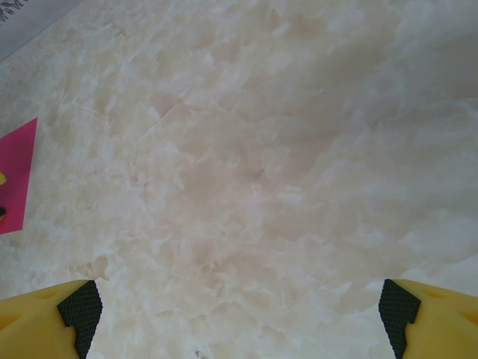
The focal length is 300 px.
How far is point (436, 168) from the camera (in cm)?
17.6
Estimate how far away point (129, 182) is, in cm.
32.8
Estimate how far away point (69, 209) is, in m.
0.38
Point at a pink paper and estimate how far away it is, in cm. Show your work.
Pixel: (17, 143)
Endpoints: (5, 232), (19, 128)
Apparent size = √((19 - 5)² + (232 - 128)²) = 105 px
Actual size ≈ 18.8 cm
Distance from the camera = focal length · actual size / apparent size = 300 · 18.8 / 105 = 53.7 cm
